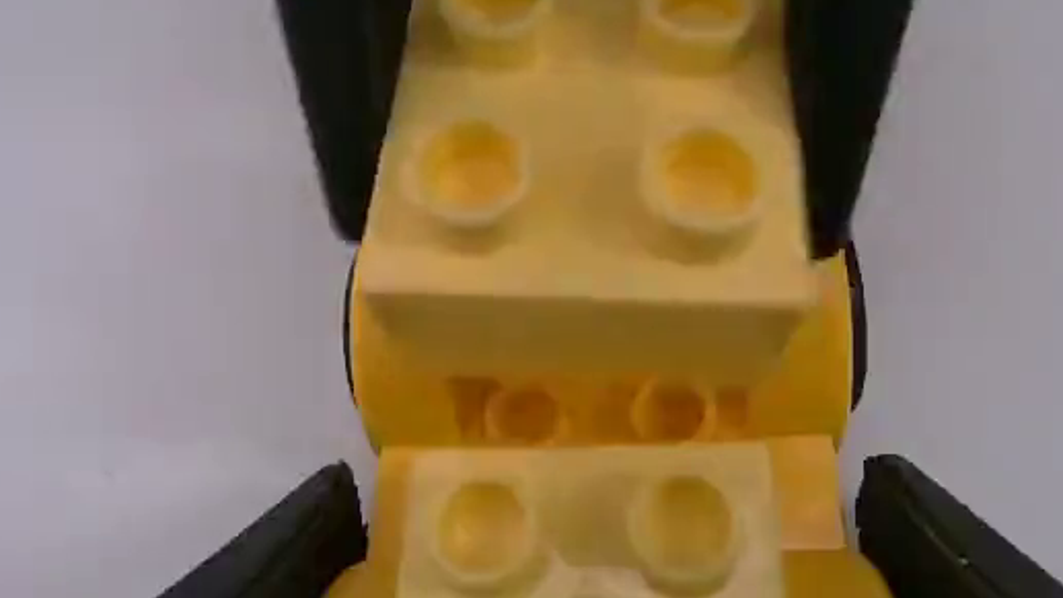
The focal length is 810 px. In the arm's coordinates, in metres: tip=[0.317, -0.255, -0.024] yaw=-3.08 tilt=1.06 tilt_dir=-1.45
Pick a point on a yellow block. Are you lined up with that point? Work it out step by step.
Yellow block: pixel (589, 212)
Spot straight below the gripper: (613, 506)
Error right in the image ≈ 0.004 m
Error up in the image ≈ 0.009 m
Image right, in the arm's axes = (cos(yaw), sin(yaw)) = (cos(-3.08), sin(-3.08)) = (-0.998, -0.062)
Image up, in the arm's axes = (-sin(yaw), cos(yaw)) = (0.062, -0.998)
Move = error right · image right + error up · image up = 0.004 · (-0.998, -0.062) + 0.009 · (0.062, -0.998) = (-0.003, -0.009) m
Target = tip + move = (0.317, -0.255) + (-0.003, -0.009) = (0.314, -0.264) m
Length of the move = √((-0.003)² + (-0.009)²) = 0.009 m
Lined up (within 0.02 m)? 0.009 < 0.02, so yes
